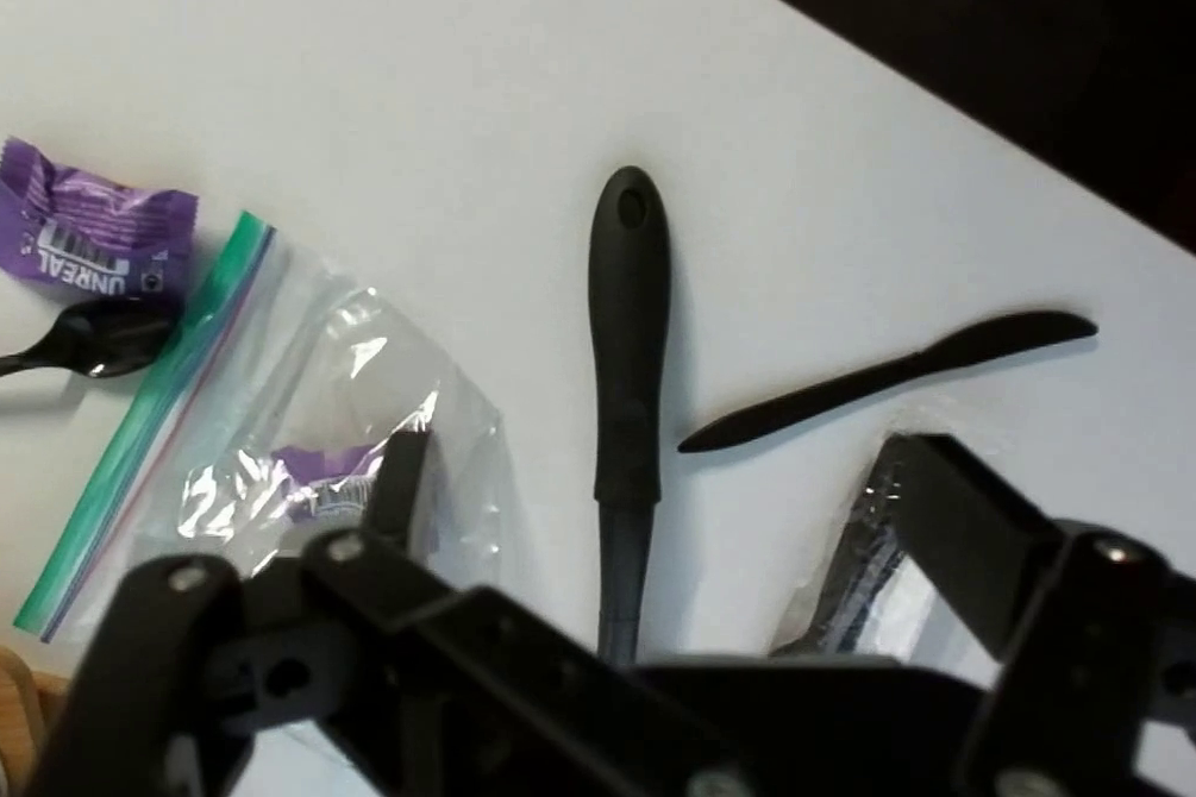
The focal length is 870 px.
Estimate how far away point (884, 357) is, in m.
0.329
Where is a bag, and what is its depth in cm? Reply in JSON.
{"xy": [349, 381], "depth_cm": 32.7}
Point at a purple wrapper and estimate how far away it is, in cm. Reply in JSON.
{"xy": [87, 225], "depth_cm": 30.4}
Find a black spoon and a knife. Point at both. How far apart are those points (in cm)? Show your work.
Black spoon: at (628, 403), depth ≈ 30.4 cm
Knife: at (897, 374), depth ≈ 32.7 cm
Offset across the image ≈ 10.5 cm
Depth offset = 32.7 − 30.4 = 2.3 cm
Total distance = √(offset across the image² + depth offset²) = √(10.5² + 2.3²) = 10.7 cm
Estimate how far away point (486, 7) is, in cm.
30.3
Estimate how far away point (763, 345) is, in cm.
32.8
